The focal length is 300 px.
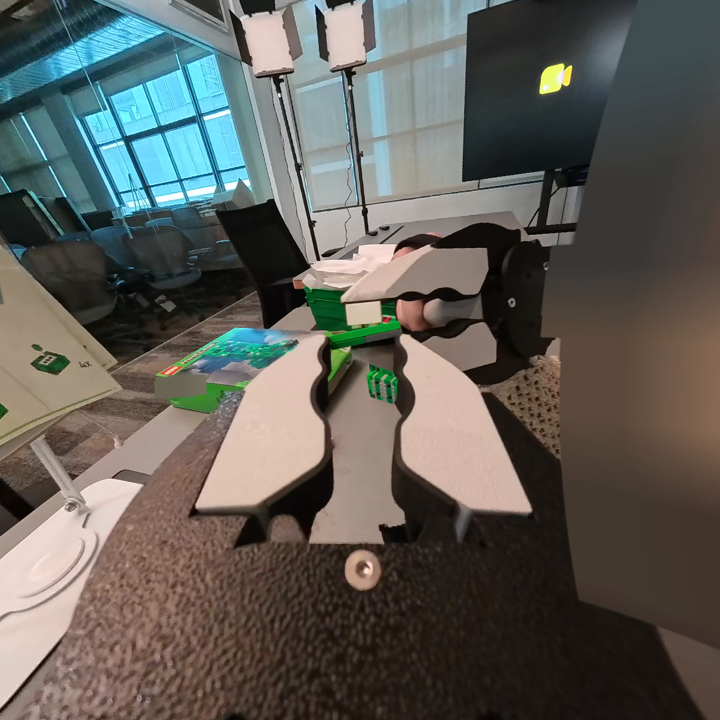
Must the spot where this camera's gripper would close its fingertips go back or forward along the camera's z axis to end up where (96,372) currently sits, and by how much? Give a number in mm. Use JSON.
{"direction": "forward", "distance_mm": 232}

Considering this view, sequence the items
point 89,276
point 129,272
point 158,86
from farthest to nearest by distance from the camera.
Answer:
1. point 158,86
2. point 129,272
3. point 89,276

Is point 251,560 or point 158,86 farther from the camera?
point 158,86

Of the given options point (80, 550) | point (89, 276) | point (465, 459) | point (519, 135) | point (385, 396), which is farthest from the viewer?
point (89, 276)

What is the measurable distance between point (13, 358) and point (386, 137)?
4.362 metres

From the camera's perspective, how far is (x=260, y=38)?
150.8 cm

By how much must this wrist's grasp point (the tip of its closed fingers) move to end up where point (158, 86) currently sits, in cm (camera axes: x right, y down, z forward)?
(-257.1, -348.5, 370.8)

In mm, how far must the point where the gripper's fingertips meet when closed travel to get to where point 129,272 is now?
3811

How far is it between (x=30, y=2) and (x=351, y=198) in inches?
141.63

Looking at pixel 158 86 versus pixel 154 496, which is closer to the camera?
pixel 154 496

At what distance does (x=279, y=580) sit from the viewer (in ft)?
0.157

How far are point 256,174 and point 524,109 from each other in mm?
3223

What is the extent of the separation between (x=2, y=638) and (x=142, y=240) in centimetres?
373.4

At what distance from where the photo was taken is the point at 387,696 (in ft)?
0.124

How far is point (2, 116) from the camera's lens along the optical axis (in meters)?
3.626

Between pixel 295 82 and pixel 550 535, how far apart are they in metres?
5.018

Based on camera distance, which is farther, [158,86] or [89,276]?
[158,86]

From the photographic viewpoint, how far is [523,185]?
11.177 ft

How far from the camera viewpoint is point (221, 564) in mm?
50

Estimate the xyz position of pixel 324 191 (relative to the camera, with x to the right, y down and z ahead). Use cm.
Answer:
(-48.6, -233.5, 418.4)

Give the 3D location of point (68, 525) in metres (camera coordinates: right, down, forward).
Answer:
(-0.376, 0.213, 0.390)

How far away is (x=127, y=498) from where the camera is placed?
418 millimetres

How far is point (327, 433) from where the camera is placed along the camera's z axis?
0.260ft

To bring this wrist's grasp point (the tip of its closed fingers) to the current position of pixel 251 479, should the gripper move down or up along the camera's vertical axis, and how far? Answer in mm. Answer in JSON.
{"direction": "down", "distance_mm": 36}

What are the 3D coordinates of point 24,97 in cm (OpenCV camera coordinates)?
(-397.4, -311.1, 358.3)

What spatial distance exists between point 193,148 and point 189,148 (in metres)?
0.064

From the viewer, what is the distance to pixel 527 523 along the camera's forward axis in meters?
0.060
